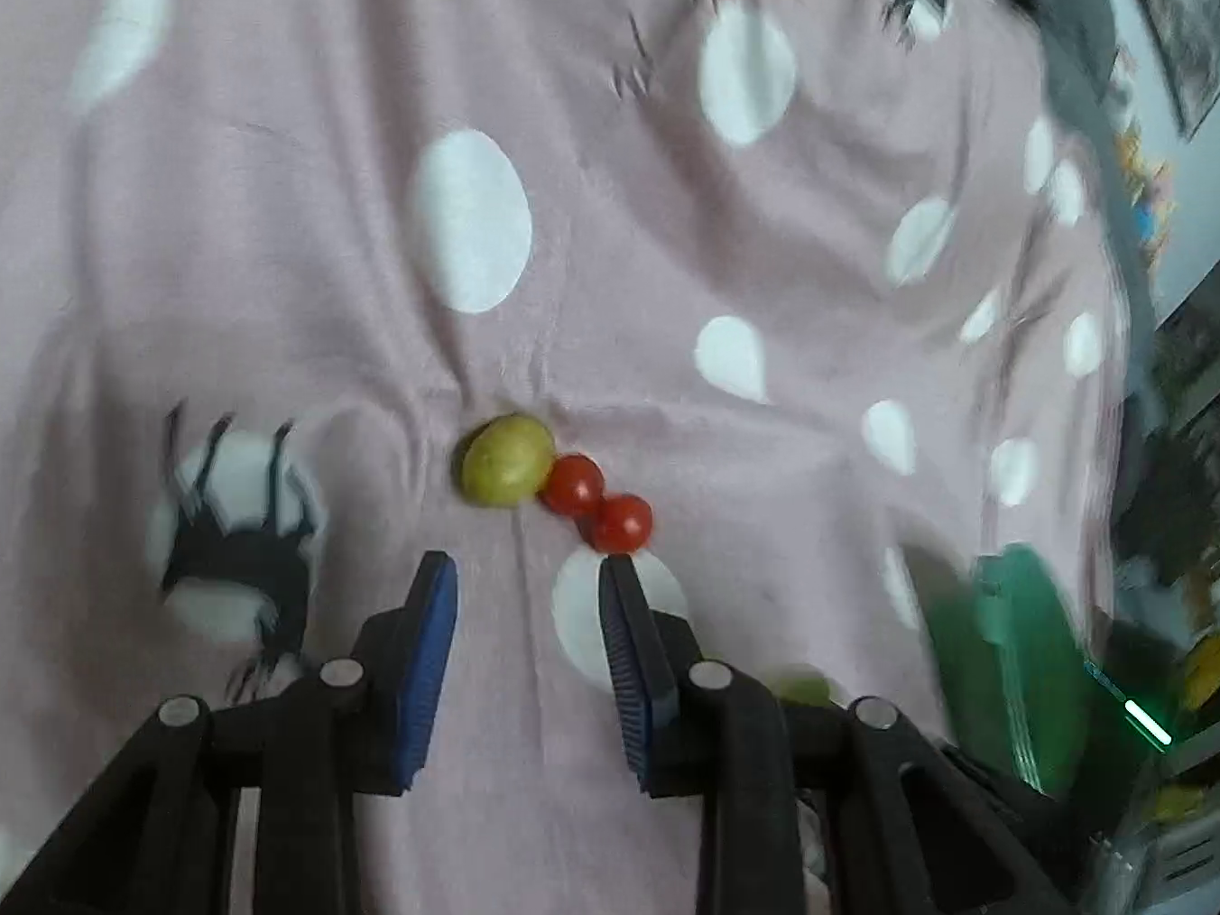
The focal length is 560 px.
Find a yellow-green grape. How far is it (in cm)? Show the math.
Location: (507, 461)
Edges: (488, 505), (528, 416)
Span in the image = sqrt((528 - 488)^2 + (505 - 416)^2) = 98 px
Actual span: about 4.1 cm
Distance from the camera = focal length * actual span / span in the image = 560 * 4.1 / 98 = 23.4 cm
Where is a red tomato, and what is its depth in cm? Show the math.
Location: (572, 489)
Edges: (562, 515), (588, 457)
Span in the image = sqrt((588 - 562)^2 + (515 - 457)^2) = 64 px
Actual span: about 2.8 cm
Distance from the camera = focal length * actual span / span in the image = 560 * 2.8 / 64 = 24.5 cm
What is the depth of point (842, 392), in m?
0.387
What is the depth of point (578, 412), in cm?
25.1
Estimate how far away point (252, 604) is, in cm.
16.8
